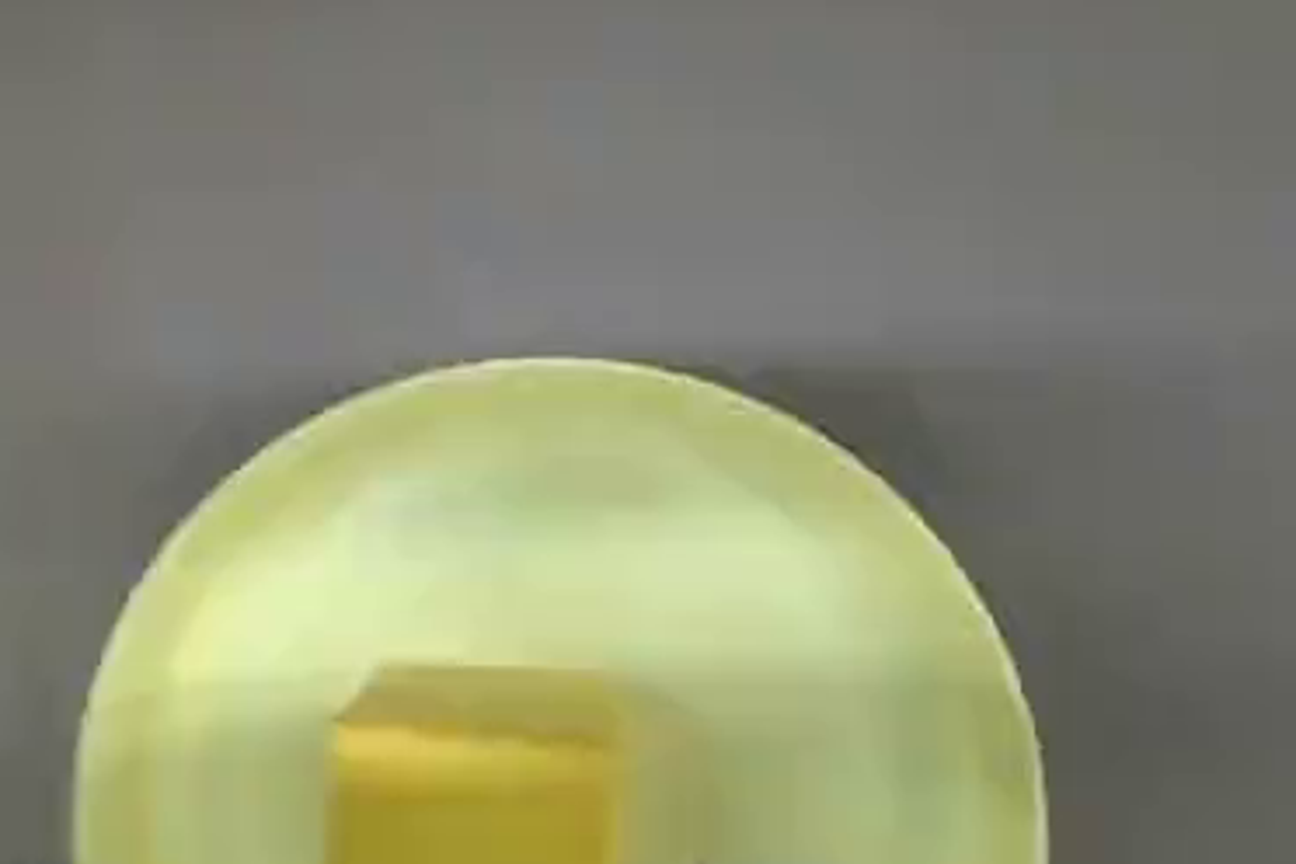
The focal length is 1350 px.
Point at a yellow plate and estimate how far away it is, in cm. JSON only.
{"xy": [642, 524], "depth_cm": 26.9}
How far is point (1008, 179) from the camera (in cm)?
26.5
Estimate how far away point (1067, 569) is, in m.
0.27
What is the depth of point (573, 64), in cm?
26.9
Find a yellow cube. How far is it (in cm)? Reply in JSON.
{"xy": [472, 775], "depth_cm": 22.4}
